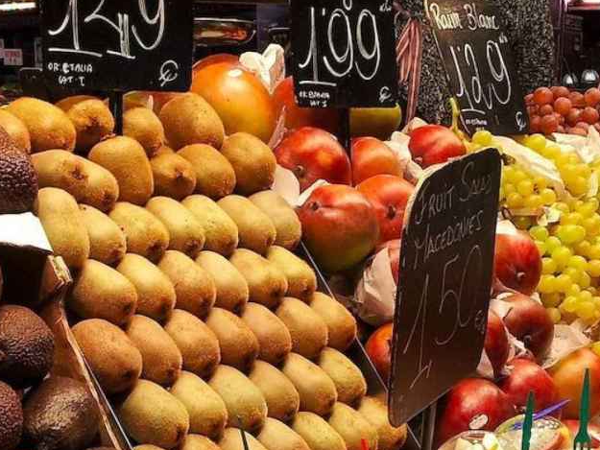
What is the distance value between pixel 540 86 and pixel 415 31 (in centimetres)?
121

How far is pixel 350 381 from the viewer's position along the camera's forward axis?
7.51 ft

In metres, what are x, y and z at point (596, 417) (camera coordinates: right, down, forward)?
(0.70, 0.45, 2.77)

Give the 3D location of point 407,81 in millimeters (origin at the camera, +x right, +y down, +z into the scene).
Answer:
(314, -422, 3408)

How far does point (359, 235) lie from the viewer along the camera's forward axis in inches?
97.2

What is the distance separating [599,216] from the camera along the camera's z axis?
10.5 feet

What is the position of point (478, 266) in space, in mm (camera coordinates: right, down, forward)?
(304, 70, 1993)

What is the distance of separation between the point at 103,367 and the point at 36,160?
40cm

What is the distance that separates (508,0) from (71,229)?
2.64 m

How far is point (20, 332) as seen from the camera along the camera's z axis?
1.55m

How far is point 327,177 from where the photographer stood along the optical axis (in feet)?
8.70

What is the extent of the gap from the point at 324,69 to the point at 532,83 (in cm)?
199

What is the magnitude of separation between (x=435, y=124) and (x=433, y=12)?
37 centimetres

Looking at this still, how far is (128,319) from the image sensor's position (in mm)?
1892

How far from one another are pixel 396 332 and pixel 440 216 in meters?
0.22

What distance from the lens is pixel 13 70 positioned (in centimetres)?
921

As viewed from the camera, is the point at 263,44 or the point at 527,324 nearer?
the point at 527,324

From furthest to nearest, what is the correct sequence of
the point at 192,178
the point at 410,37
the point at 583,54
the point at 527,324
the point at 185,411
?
the point at 583,54 → the point at 410,37 → the point at 527,324 → the point at 192,178 → the point at 185,411

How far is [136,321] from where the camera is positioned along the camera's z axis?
1914 mm

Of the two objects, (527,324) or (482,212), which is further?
(527,324)

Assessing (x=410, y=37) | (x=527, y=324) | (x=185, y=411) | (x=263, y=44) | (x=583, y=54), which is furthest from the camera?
(x=583, y=54)

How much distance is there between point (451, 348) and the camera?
6.29ft

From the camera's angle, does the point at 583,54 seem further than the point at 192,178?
Yes
